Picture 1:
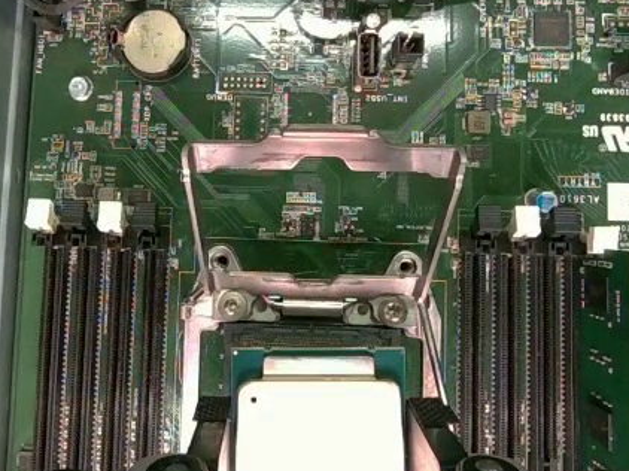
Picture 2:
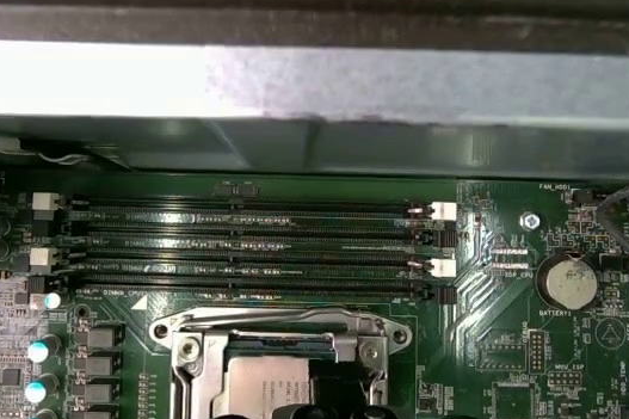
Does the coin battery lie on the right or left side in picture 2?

right

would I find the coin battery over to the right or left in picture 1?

left

